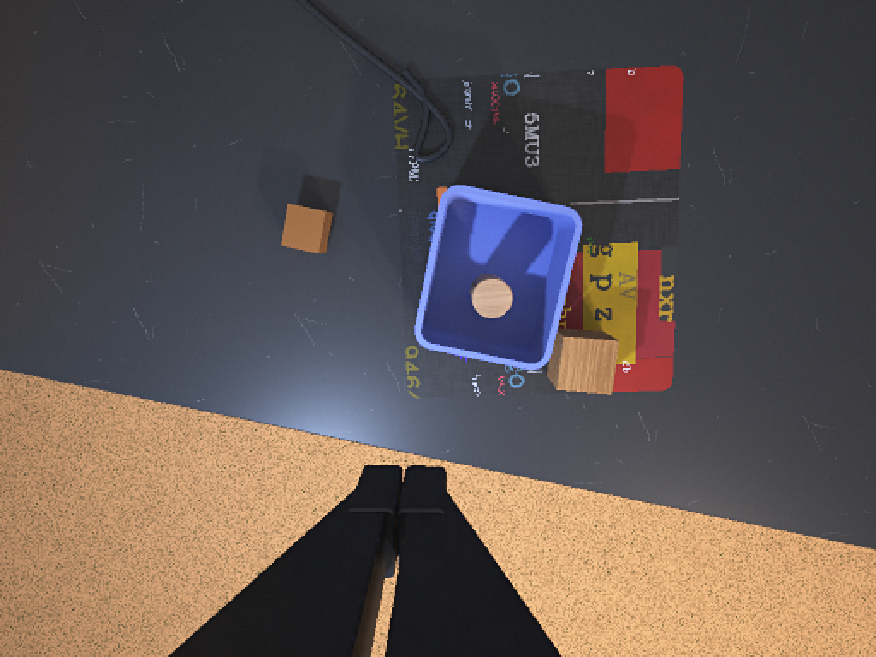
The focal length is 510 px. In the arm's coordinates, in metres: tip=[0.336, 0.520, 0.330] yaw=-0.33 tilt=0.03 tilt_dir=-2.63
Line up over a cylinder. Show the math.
Cylinder: pixel (490, 296)
Where the gripper would land: (439, 320)
Gap right in the picture ≈ 0.040 m
Gap up in the picture ≈ 0.026 m
Picture right, in the arm's axes = (cos(yaw), sin(yaw)) = (cos(-0.33), sin(-0.33)) = (0.946, -0.324)
Picture up, in the arm's axes = (-sin(yaw), cos(yaw)) = (0.324, 0.946)
Move = gap right × picture right + gap up × picture up = 0.040 × (0.946, -0.324) + 0.026 × (0.324, 0.946) = (0.046, 0.012) m
Target = tip + move = (0.336, 0.520) + (0.046, 0.012) = (0.382, 0.532) m
Distance to move = √(0.046² + 0.012²) = 0.048 m
Lined up already (within 0.02 m)? 0.048 ≥ 0.02, so no
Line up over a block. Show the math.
Block: pixel (307, 228)
Where the gripper would land: (439, 320)
Gap right in the picture ≈ -0.106 m
Gap up in the picture ≈ 0.076 m
Picture right, in the arm's axes = (cos(yaw), sin(yaw)) = (cos(-0.33), sin(-0.33)) = (0.946, -0.324)
Picture up, in the arm's axes = (-sin(yaw), cos(yaw)) = (0.324, 0.946)
Move = gap right × picture right + gap up × picture up = -0.106 × (0.946, -0.324) + 0.076 × (0.324, 0.946) = (-0.076, 0.106) m
Target = tip + move = (0.336, 0.520) + (-0.076, 0.106) = (0.260, 0.626) m
Distance to move = √((-0.076)² + 0.106²) = 0.130 m
Lined up already (within 0.02 m)? 0.130 ≥ 0.02, so no
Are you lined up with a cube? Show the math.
Cube: pixel (584, 361)
Where the gripper would land: (439, 320)
Gap right in the picture ≈ 0.114 m
Gap up in the picture ≈ -0.025 m
Picture right, in the arm's axes = (cos(yaw), sin(yaw)) = (cos(-0.33), sin(-0.33)) = (0.946, -0.324)
Picture up, in the arm's axes = (-sin(yaw), cos(yaw)) = (0.324, 0.946)
Move = gap right × picture right + gap up × picture up = 0.114 × (0.946, -0.324) + (-0.025) × (0.324, 0.946) = (0.100, -0.061) m
Target = tip + move = (0.336, 0.520) + (0.100, -0.061) = (0.436, 0.459) m
Distance to move = √(0.100² + (-0.061)²) = 0.117 m
Lined up (within 0.02 m)? 0.117 ≥ 0.02, so no
